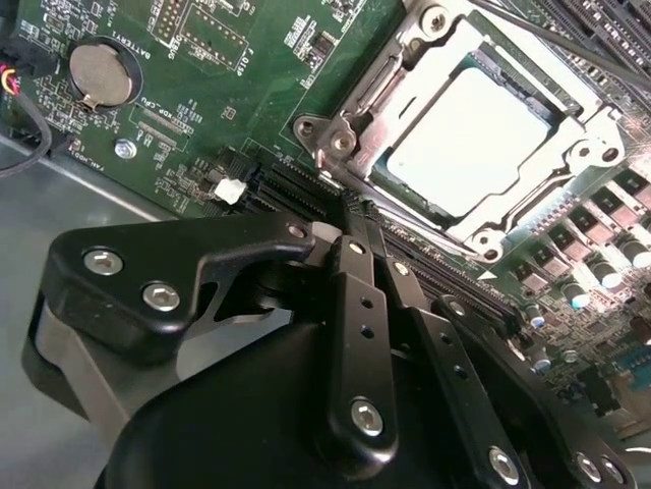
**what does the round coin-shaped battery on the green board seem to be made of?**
it looks like it's made of shiny metal.

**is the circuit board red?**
no, the circuit board is green.

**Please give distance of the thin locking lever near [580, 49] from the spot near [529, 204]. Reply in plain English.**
Roughly 5.4 cm.

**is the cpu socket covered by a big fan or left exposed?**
left exposed

